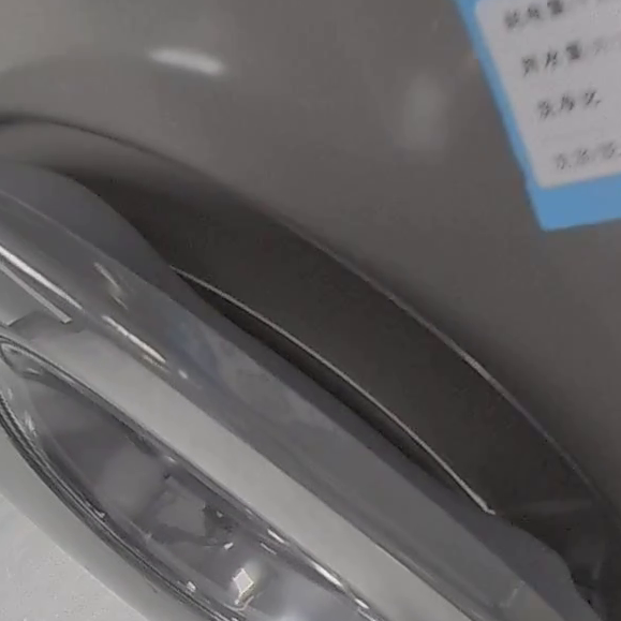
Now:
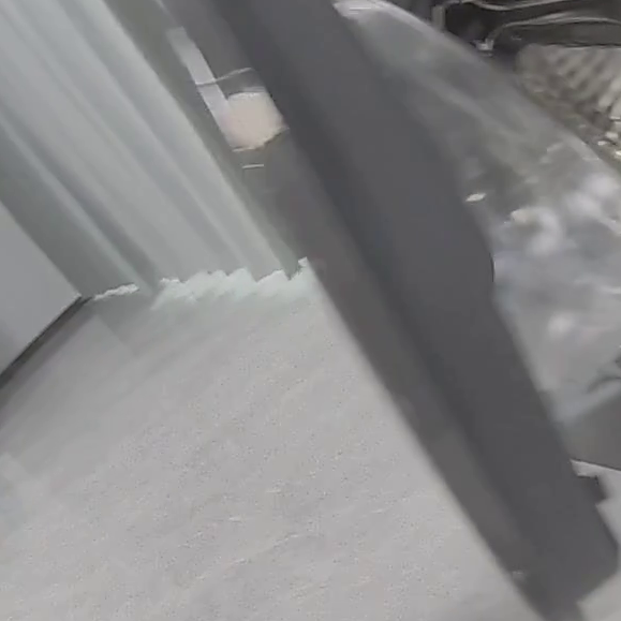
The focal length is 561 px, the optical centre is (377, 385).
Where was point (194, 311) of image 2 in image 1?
hidden
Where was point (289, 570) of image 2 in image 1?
out of view
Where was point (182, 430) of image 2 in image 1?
[9, 619]
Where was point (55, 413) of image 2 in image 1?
out of view
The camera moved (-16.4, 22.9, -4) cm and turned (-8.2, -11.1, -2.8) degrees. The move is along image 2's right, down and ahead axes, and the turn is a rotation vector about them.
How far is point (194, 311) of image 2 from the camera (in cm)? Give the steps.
Match in image 1: hidden, so can't triangulate
Depth by eye ≈ 213.1 cm
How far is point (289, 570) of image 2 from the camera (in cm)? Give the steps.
Match in image 1: out of view, so can't triangulate
Depth by eye ≈ 84.3 cm
